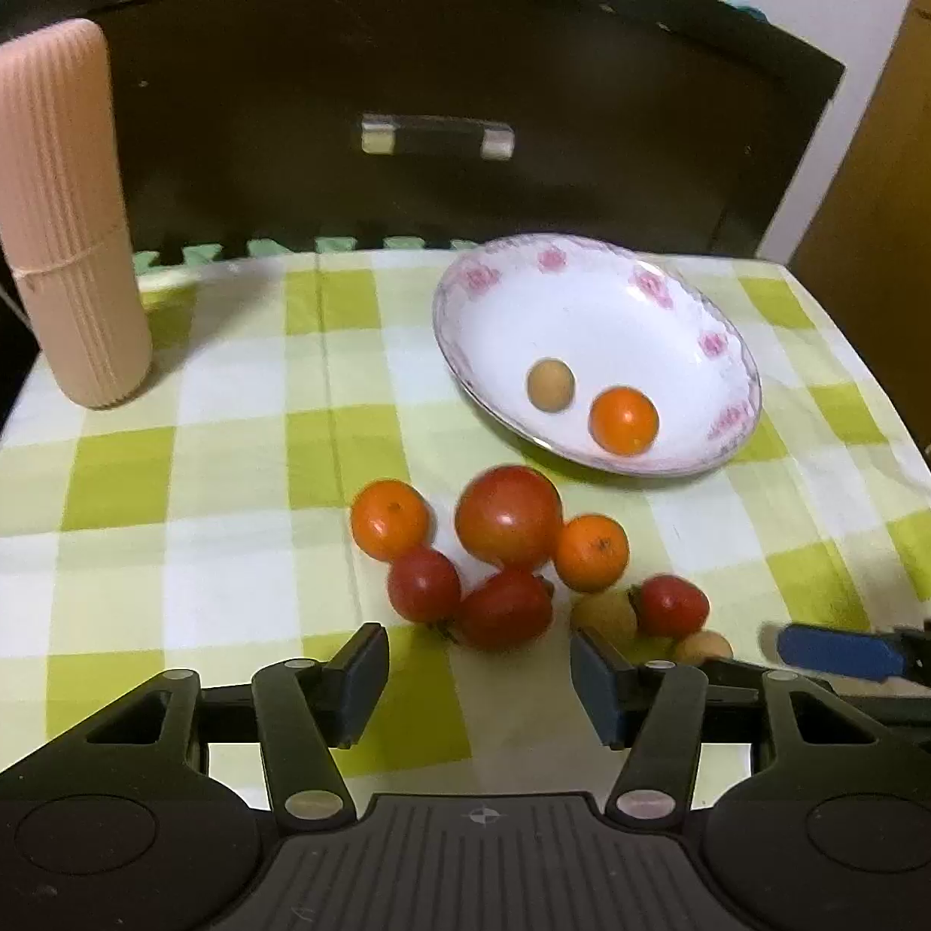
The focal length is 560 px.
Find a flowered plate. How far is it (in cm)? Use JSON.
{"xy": [643, 302], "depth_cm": 33.1}
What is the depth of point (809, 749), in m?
0.07
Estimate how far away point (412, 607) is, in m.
0.20
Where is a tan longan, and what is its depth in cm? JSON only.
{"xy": [551, 384], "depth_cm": 26.4}
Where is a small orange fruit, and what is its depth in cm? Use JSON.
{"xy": [622, 420], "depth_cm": 25.0}
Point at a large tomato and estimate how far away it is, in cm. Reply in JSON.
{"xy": [509, 514], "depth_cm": 20.9}
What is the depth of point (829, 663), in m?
0.18
